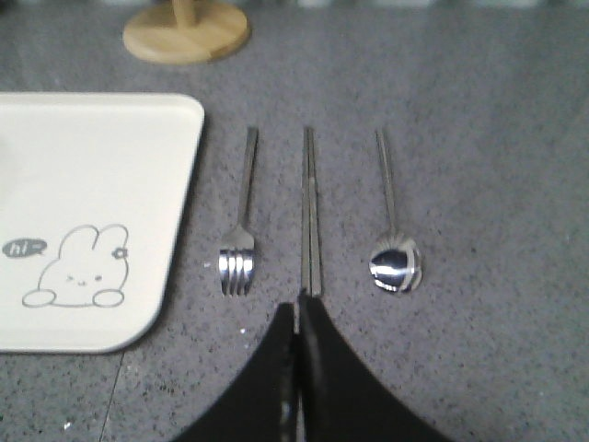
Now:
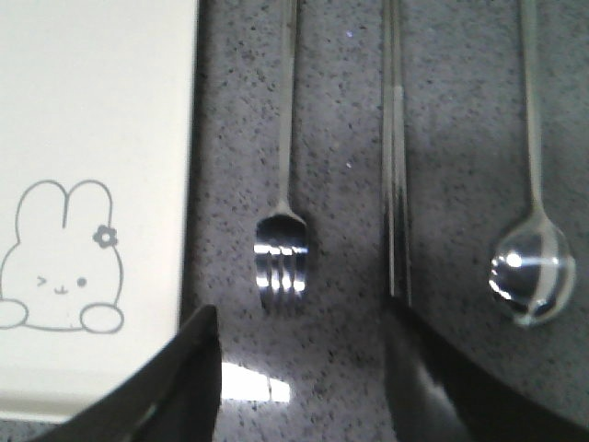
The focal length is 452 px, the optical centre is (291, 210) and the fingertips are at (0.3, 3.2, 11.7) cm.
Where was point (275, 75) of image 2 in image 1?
[240, 176]
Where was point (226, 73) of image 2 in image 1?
[211, 175]
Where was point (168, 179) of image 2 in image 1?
[167, 223]
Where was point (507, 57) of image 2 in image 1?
[374, 168]
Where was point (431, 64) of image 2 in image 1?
[331, 171]
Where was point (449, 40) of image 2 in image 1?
[341, 161]
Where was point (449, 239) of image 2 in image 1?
[345, 250]
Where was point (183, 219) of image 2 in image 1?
[173, 242]
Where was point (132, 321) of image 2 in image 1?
[129, 299]
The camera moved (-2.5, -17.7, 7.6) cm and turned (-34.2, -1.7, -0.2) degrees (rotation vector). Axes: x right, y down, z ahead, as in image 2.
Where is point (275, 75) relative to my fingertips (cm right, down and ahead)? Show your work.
Same point in image 1: (240, 176)
Lens distortion: small
With the camera's turn undone = (240, 176) rotated by (34.2, 1.7, 0.2) degrees = (243, -149)
Shift in y = -149 - 75 = -224 px
Pixels from centre = -149 - 210 = -359 px
Depth = (focal length * move down - pixels from centre * move ahead) / shift = (452 * (-17.7) - (-359) * 7.6) / (-224) = (-8000.4 - (-2728.4)) / (-224) = -5272 / (-224) = 23.5 cm
Right of the camera = (x - centre x) * depth / focal length = (275 - 291) * 23.5 / 452 = -0.8 cm
Down from the camera = (y - centre y) * depth / focal length = (75 - 210) * 23.5 / 452 = -7.0 cm
Offset = (right, down, depth) - fingertips = (-0.8, -7.0, 23.5) - (0.3, 3.2, 11.7) = (-1.1, -10.2, 11.8) cm
Is that point where the fingertips would close? no
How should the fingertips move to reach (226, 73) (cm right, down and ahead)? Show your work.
Same point in image 1: (211, 175)
Lens distortion: small
With the camera's turn undone = (211, 175) rotated by (34.2, 1.7, 0.2) degrees = (206, -150)
Shift in y = -150 - 73 = -223 px
Pixels from centre = -150 - 210 = -360 px
Depth = (focal length * move down - pixels from centre * move ahead) / shift = (452 * (-17.7) - (-360) * 7.6) / (-223) = (-8000.4 - (-2736)) / (-223) = -5264.4 / (-223) = 23.6 cm
Right of the camera = (x - centre x) * depth / focal length = (226 - 291) * 23.6 / 452 = -3.4 cm
Down from the camera = (y - centre y) * depth / focal length = (73 - 210) * 23.6 / 452 = -7.2 cm
Offset = (right, down, depth) - fingertips = (-3.4, -7.2, 23.6) - (0.3, 3.2, 11.7) = (-3.7, -10.4, 11.9) cm
Is that point where the fingertips would close? no
